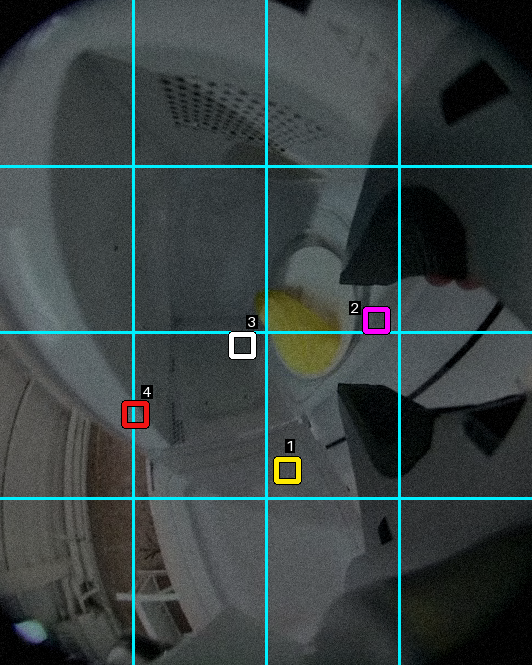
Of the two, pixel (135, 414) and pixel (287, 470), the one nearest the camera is pixel (135, 414).
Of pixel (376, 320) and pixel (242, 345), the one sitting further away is pixel (242, 345).
